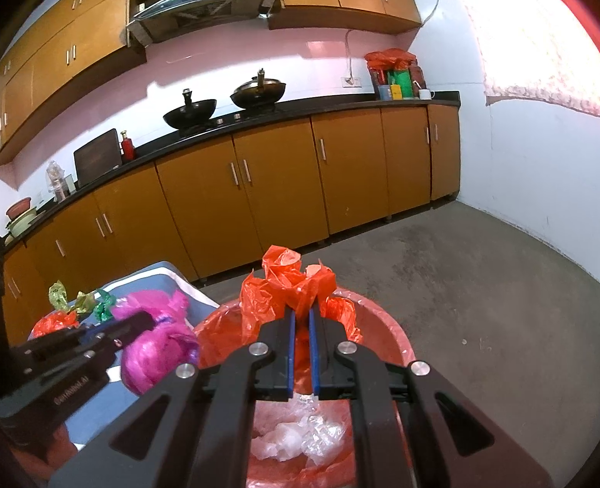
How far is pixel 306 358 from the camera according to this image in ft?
0.37

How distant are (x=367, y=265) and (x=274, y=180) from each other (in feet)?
2.00

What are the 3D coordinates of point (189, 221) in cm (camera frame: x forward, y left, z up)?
(103.7, 52.5, 10.7)

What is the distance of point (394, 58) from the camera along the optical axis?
1.23m

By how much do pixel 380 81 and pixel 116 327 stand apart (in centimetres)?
193.7

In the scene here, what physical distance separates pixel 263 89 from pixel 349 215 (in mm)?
831

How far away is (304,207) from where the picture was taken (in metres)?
1.19

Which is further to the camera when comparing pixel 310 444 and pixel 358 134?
pixel 358 134

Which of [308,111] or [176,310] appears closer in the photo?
[176,310]

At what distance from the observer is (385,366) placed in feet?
0.22

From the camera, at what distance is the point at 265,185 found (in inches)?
42.66

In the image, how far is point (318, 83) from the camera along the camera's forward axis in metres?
1.41

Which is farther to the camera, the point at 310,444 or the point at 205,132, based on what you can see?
the point at 205,132

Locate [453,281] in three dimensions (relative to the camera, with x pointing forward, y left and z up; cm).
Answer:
(89.1, -69.0, -16.6)

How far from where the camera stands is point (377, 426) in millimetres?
44

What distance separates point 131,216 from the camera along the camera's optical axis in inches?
36.30

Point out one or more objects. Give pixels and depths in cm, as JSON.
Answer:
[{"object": "crumpled red-orange plastic bag", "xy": [287, 282], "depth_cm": 12.7}, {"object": "pink bag", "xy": [156, 352], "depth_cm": 11.8}]

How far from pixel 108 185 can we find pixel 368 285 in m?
1.31
